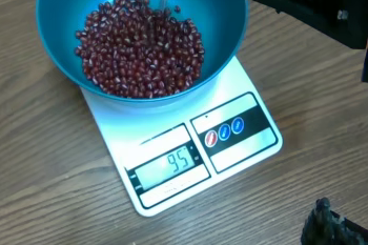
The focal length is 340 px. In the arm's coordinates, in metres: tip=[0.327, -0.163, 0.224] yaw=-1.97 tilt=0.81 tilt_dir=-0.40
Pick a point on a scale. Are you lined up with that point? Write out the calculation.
Scale: at (229, 138)
Spot straight below the gripper: (143, 228)
Error right in the picture: about 0.080 m
Error up in the picture: about 0.080 m
Picture right, in the arm's axes = (cos(yaw), sin(yaw)) = (cos(-1.97), sin(-1.97)) = (-0.389, -0.921)
Picture up, in the arm's axes = (-sin(yaw), cos(yaw)) = (0.921, -0.389)
Move = error right * picture right + error up * picture up = 0.080 * (-0.389, -0.921) + 0.080 * (0.921, -0.389) = (0.043, -0.105) m
New position = tip + move = (0.327, -0.163) + (0.043, -0.105) = (0.370, -0.268) m
Length of the move = sqrt(0.043^2 + (-0.105)^2) = 0.113 m
Lined up (within 0.02 m)? 0.113 >= 0.02, so no
